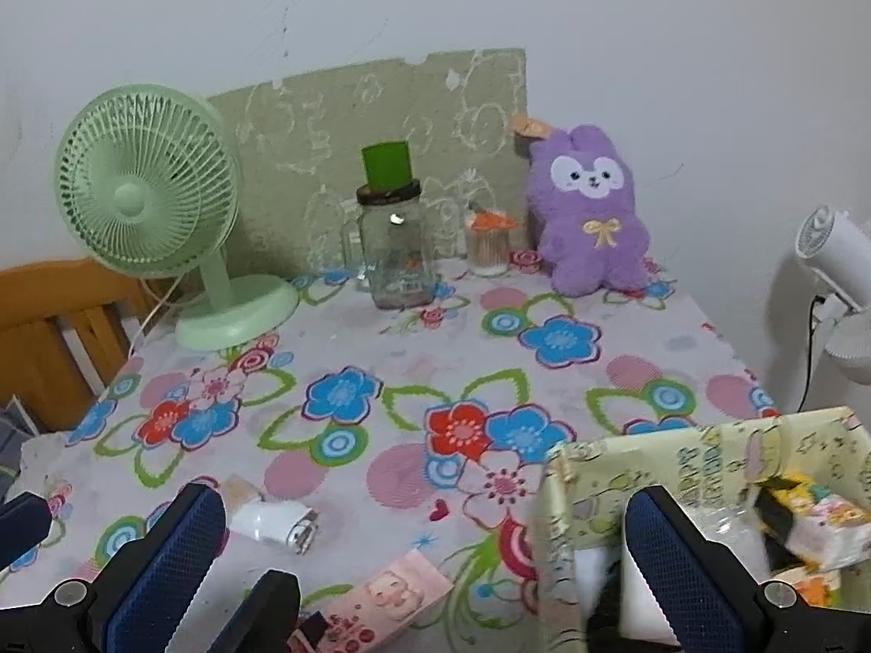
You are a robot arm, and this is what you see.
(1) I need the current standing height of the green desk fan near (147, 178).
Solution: About 29.9 centimetres
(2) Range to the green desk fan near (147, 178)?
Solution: About 38.5 centimetres
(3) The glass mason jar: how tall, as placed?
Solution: About 13.0 centimetres
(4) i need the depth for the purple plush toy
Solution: About 51.6 centimetres
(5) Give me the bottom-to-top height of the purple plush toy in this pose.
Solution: About 15.5 centimetres
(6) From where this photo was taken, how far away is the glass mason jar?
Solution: About 52.7 centimetres
